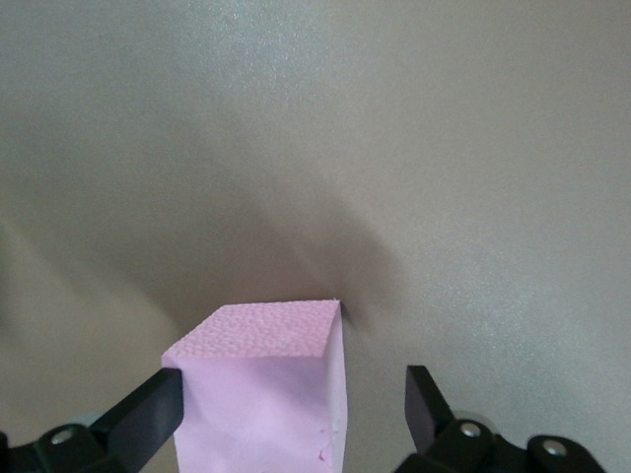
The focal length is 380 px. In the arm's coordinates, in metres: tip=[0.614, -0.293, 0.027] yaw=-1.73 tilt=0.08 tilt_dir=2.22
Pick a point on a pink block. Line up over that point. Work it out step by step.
Pink block: at (261, 365)
Where the gripper would land: (294, 385)
Offset right in the picture ~ -0.009 m
Offset up in the picture ~ 0.022 m
Picture right, in the arm's axes = (cos(yaw), sin(yaw)) = (cos(-1.73), sin(-1.73)) = (-0.159, -0.987)
Picture up, in the arm's axes = (-sin(yaw), cos(yaw)) = (0.987, -0.159)
Move = offset right * picture right + offset up * picture up = -0.009 * (-0.159, -0.987) + 0.022 * (0.987, -0.159) = (0.023, 0.005) m
Target = tip + move = (0.614, -0.293) + (0.023, 0.005) = (0.637, -0.288) m
Length of the move = sqrt(0.023**2 + 0.005**2) = 0.024 m
Already lined up (within 0.02 m)? 0.024 >= 0.02, so no
